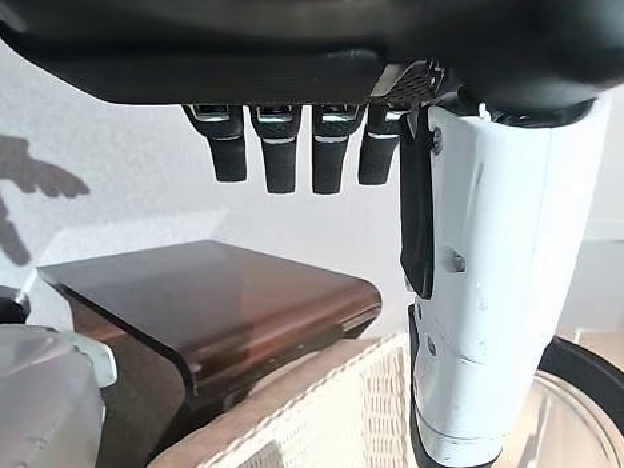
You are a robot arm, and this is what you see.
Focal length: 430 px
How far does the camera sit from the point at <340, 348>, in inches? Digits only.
17.1
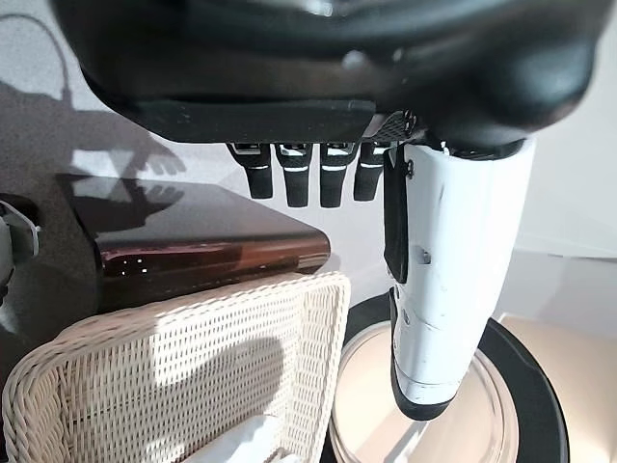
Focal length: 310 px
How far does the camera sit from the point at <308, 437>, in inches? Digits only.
17.5
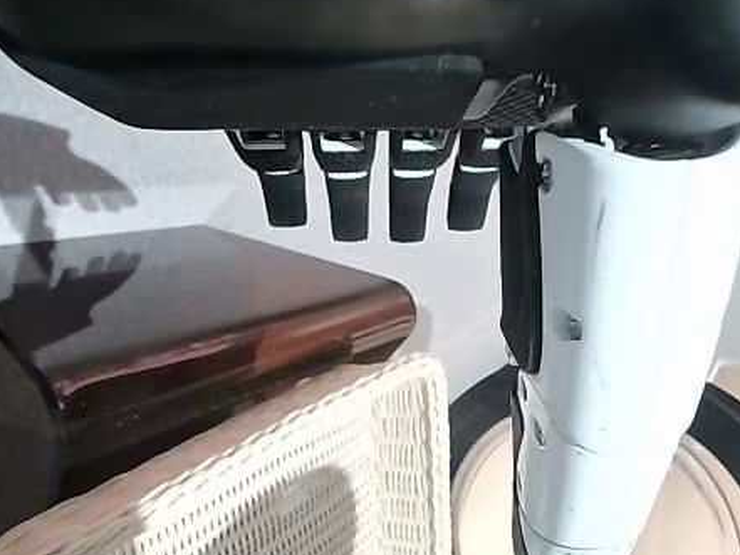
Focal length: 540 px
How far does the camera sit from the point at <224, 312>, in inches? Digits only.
15.0
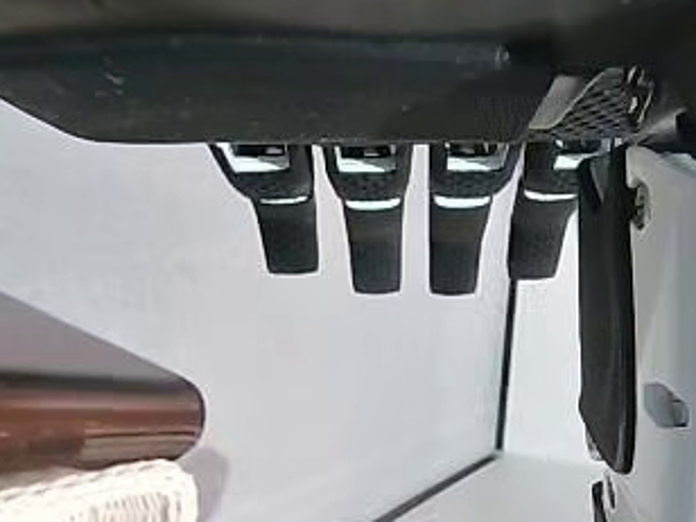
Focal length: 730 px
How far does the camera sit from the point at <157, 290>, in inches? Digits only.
33.4
